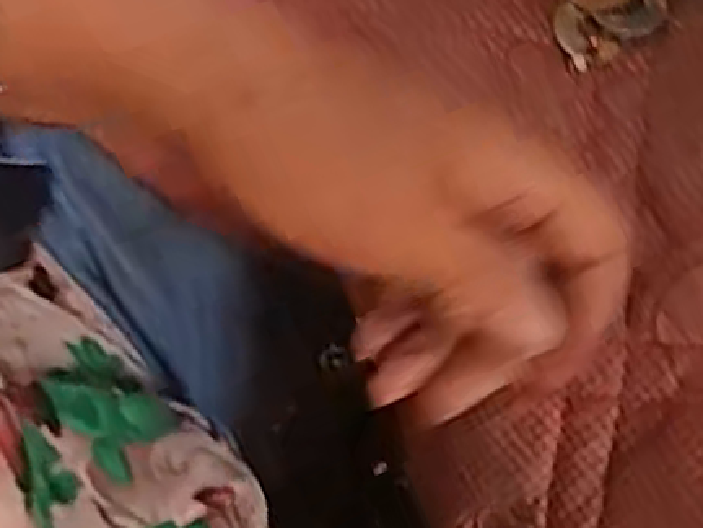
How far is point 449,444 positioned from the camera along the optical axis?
31.8 centimetres

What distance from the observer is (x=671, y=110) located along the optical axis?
0.303m

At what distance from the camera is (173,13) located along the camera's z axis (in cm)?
24.8

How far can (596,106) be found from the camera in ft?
1.013

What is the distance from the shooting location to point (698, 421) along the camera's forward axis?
28.7 centimetres

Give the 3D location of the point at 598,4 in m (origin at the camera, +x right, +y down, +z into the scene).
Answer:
(0.078, -0.082, 0.314)

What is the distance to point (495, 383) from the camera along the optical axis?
278 millimetres

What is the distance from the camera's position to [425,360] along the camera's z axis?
0.285 m

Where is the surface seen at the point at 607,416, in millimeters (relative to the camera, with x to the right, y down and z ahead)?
(76, 45, 298)

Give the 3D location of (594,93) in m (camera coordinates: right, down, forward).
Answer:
(0.076, -0.053, 0.310)

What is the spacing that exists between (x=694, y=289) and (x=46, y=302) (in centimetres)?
23.4

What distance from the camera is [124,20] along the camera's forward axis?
0.252m

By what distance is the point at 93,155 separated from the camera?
409 mm
